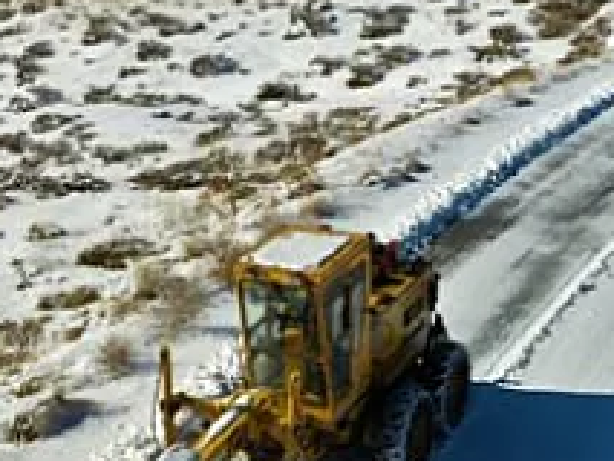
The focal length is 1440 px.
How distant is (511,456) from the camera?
1604 cm

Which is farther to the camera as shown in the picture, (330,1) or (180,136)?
(330,1)

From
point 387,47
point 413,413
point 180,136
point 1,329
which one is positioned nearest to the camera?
point 413,413

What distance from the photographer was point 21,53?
128ft

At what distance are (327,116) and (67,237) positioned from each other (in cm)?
1000

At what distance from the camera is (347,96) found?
34.5 meters

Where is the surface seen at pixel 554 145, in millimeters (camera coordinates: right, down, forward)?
(4623, -1581, 26690)

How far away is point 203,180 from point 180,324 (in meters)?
8.23

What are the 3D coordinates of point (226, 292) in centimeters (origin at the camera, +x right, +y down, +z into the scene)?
(-112, 87, 2014)

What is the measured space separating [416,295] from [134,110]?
19.4 metres

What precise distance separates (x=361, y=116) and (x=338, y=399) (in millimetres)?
18515

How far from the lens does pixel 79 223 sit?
958 inches

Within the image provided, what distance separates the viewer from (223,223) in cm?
2322

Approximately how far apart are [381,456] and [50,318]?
7.32 m

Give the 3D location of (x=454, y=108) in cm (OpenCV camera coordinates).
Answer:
(305, -253, 2981)

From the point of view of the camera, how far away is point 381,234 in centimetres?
2206

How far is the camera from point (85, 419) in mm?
16644

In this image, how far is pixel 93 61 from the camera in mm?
38267

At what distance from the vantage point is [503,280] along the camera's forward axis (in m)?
20.8

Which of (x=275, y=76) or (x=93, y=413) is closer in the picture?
(x=93, y=413)

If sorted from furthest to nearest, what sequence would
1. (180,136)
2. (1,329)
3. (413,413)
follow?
(180,136) → (1,329) → (413,413)

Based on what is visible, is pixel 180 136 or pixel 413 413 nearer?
pixel 413 413

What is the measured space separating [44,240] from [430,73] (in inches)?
575
